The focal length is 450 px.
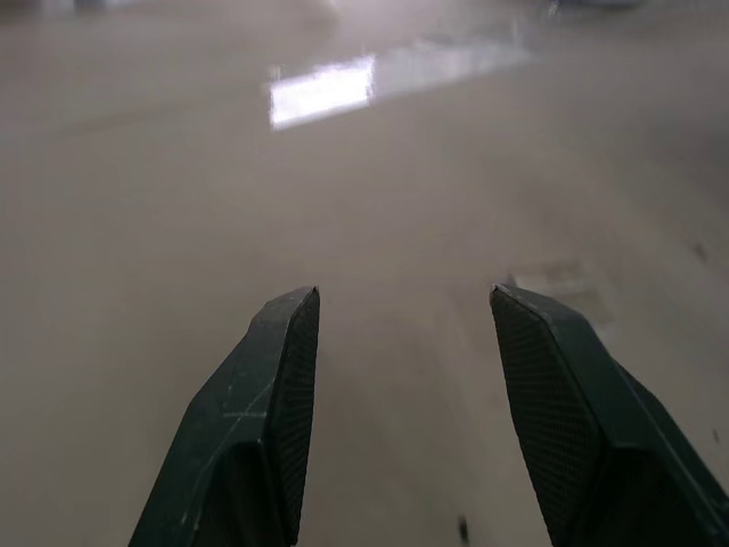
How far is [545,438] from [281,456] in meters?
0.042

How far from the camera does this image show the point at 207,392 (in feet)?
0.215

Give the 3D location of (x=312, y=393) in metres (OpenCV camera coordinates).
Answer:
(-0.010, 0.024, 0.090)

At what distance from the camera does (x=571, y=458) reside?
0.064 meters

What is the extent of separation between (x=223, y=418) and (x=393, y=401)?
49 millimetres

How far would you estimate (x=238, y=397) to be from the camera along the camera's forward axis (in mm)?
64

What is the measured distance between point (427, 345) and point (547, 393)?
47 millimetres

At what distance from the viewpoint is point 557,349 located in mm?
70

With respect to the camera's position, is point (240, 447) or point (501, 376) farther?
point (501, 376)

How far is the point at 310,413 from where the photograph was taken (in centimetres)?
8.5

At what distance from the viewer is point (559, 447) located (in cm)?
6.8

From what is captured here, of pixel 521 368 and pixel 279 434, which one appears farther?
pixel 521 368

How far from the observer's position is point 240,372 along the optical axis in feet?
0.222

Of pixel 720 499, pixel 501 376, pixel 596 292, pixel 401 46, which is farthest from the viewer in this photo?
pixel 401 46

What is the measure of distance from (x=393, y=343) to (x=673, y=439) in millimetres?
67

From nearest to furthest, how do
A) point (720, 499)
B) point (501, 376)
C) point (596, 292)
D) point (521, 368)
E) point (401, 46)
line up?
point (720, 499), point (521, 368), point (501, 376), point (596, 292), point (401, 46)

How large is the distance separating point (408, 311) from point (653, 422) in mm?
73

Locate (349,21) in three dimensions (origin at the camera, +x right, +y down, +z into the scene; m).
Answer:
(-0.010, -0.161, 0.284)

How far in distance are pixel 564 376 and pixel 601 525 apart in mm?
21

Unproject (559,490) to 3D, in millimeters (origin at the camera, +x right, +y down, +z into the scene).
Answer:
(30, 34, 68)

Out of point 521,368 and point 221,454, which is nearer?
point 221,454

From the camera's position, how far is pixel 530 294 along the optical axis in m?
0.091

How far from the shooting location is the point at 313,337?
0.095 meters
